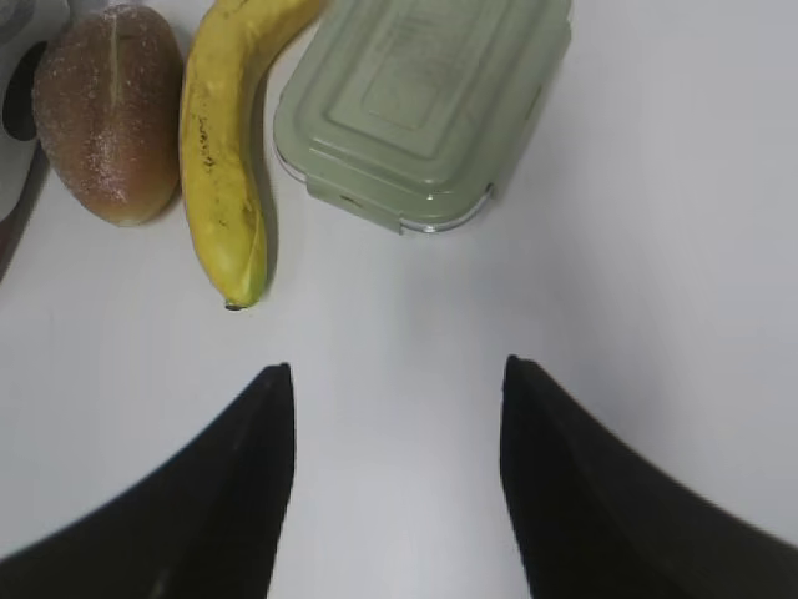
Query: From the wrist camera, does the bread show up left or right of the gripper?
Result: Hmm, left.
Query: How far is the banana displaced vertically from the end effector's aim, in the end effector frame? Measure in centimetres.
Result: About 0.8 centimetres up.
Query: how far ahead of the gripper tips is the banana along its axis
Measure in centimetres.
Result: I'd say 19.4 centimetres.
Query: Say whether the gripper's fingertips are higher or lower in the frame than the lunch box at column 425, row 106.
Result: The gripper's fingertips are lower in the frame.
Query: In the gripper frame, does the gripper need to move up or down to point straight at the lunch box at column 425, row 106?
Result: Shift up.
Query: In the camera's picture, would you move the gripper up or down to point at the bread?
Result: Should be up.
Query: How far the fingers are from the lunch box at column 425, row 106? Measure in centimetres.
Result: roughly 16.9 centimetres
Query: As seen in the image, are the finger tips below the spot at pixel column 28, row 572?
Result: No.
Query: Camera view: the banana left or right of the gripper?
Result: Confirmed: left.
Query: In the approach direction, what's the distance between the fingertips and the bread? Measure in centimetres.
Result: Estimated 18.9 centimetres.
